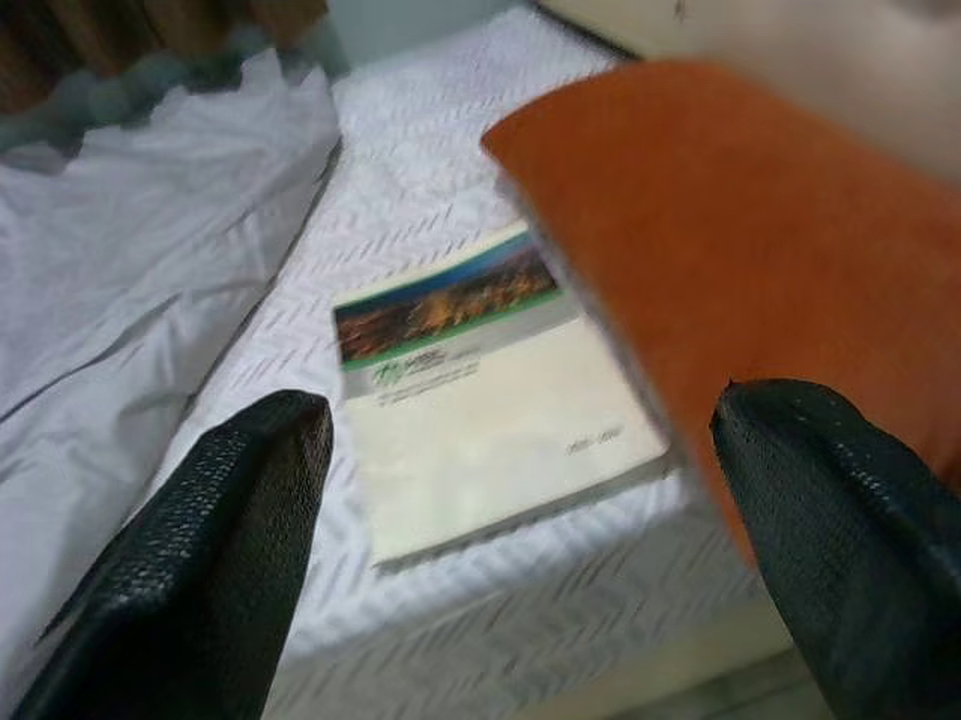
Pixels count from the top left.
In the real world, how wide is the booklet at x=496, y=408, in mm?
199
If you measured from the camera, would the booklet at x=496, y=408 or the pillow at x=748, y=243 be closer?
pillow
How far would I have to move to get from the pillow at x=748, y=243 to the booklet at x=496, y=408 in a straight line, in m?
0.196
